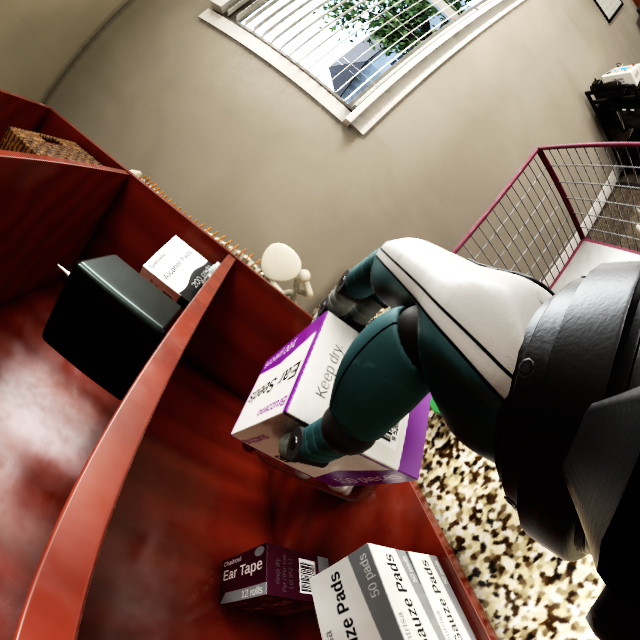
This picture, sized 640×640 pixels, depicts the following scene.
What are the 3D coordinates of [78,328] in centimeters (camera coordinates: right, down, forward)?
(-25.8, 0.9, 26.8)

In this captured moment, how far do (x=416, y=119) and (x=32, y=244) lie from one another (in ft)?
4.20

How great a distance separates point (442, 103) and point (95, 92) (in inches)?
54.88

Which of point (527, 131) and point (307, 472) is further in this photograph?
point (527, 131)

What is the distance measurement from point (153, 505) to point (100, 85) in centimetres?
139.1

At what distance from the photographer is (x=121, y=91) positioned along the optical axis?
2.619 ft

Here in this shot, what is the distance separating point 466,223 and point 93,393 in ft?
4.58

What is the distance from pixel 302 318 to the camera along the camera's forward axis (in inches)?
32.15

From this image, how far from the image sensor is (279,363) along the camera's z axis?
0.676 ft

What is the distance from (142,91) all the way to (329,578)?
4.642 ft

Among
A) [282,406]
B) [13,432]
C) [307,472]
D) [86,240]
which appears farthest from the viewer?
[86,240]

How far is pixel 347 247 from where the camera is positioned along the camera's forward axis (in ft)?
3.83

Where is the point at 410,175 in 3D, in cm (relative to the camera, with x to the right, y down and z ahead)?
(35.2, -56.2, 110.2)

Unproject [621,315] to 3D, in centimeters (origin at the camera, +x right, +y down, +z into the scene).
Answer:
(4.4, -0.1, 3.1)

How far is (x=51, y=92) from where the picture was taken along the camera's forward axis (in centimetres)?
70.7

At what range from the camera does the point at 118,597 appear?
0.22 metres

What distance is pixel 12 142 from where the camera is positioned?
12.04 inches

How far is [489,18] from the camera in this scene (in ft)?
2.75

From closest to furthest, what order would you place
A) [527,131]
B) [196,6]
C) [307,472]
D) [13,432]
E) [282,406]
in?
[282,406]
[307,472]
[13,432]
[196,6]
[527,131]

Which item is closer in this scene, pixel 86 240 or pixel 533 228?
pixel 86 240

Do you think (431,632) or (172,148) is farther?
(172,148)

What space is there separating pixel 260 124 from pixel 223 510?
45.14 inches

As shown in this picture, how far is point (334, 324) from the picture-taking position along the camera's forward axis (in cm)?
18.3
